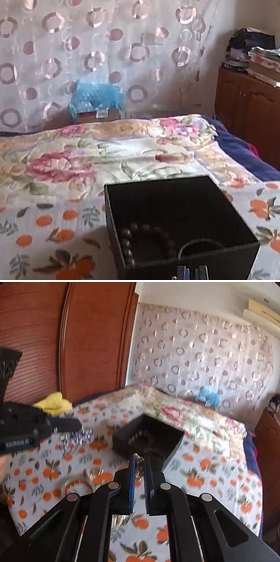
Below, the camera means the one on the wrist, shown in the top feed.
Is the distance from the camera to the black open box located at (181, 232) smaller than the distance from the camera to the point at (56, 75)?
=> Yes.
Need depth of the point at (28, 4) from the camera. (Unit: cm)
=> About 177.1 cm.
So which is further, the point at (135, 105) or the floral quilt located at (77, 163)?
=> The point at (135, 105).
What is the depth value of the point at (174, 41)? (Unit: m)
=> About 2.140 m.
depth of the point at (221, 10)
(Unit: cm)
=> About 216.1 cm.
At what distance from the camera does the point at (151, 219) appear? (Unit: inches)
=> About 13.5 in.
